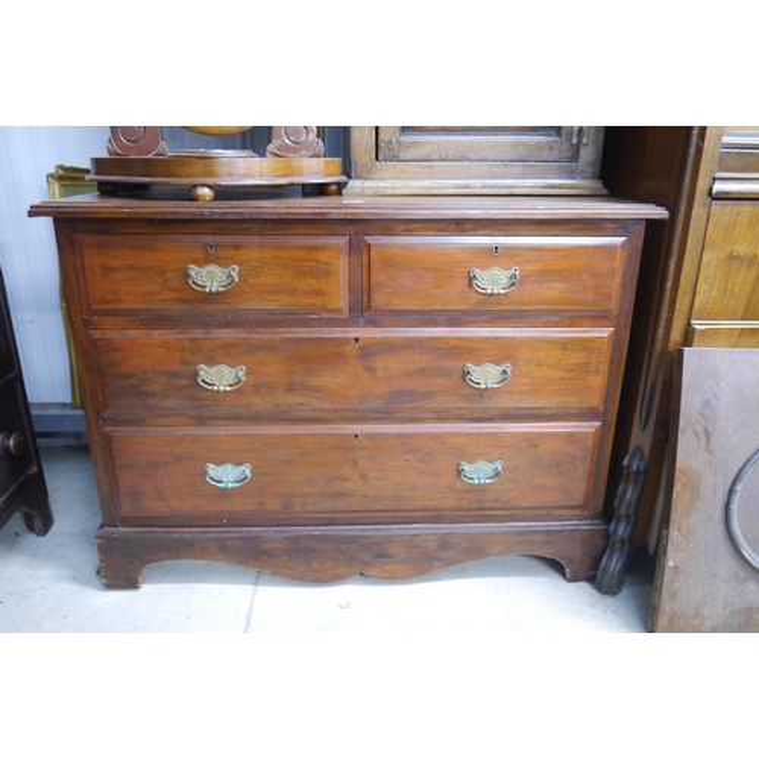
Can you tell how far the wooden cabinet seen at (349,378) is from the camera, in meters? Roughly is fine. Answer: Around 1.79 meters
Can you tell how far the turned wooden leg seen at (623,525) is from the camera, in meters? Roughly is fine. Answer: Around 1.90 meters
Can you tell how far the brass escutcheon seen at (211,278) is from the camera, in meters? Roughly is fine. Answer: Around 1.71 meters
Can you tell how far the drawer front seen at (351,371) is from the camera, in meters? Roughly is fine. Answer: Around 1.79 meters
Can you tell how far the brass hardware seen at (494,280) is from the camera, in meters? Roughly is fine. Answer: Around 1.73 meters
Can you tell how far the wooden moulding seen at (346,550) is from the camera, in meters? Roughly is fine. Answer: Around 1.92 meters
